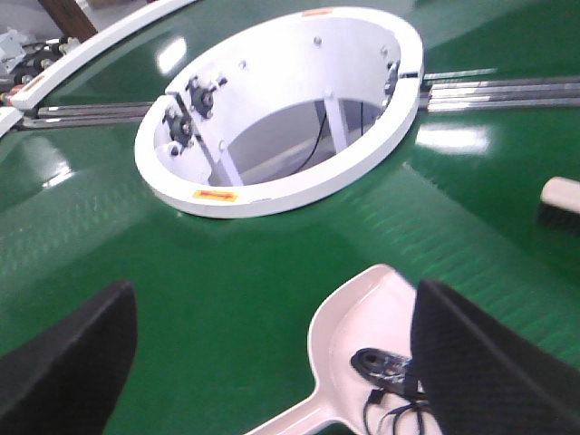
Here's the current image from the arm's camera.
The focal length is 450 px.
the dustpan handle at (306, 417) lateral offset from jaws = 2.9 centimetres right
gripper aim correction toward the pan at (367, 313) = 11.3 centimetres right; 25.6 centimetres down
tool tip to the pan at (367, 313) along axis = 34.5 centimetres
